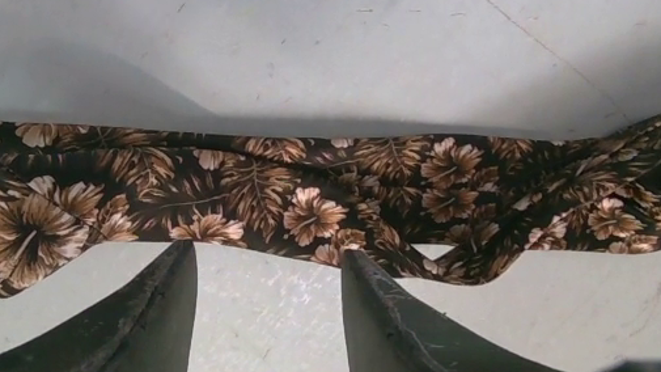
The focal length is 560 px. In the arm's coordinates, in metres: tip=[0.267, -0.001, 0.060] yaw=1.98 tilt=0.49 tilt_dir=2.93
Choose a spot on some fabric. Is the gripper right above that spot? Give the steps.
Fabric: at (55, 189)
Going straight down, the gripper lands at: (232, 199)
Error right in the image ≈ -0.049 m
Error up in the image ≈ 0.021 m
Image right, in the arm's axes = (cos(yaw), sin(yaw)) = (cos(1.98), sin(1.98)) = (-0.398, 0.917)
Image up, in the arm's axes = (-sin(yaw), cos(yaw)) = (-0.917, -0.398)
Move = error right × image right + error up × image up = -0.049 × (-0.398, 0.917) + 0.021 × (-0.917, -0.398) = (0.000, -0.053) m
New position = tip + move = (0.267, -0.001) + (0.000, -0.053) = (0.267, -0.054) m
Distance to move = √(0.000² + (-0.053)²) = 0.053 m
Lined up (within 0.02 m)? 0.053 ≥ 0.02, so no
